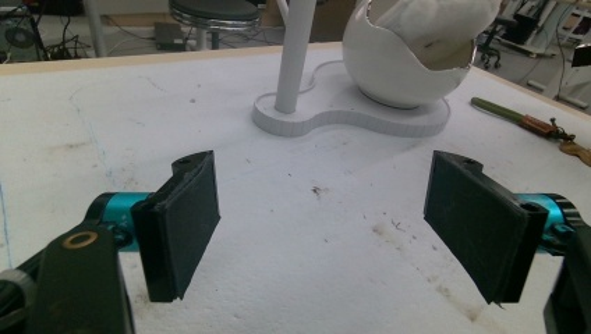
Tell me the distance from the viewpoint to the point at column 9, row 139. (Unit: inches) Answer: Roughly 8.2 inches.
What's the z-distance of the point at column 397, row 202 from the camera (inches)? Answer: Roughly 9.1 inches.
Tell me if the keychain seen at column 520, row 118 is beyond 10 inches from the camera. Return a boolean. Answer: True
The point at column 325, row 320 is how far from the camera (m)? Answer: Roughly 0.150 metres.
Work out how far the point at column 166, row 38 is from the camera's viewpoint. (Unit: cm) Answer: Roughly 200.8 centimetres.
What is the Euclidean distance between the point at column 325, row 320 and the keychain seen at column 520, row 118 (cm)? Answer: Roughly 39.2 centimetres.
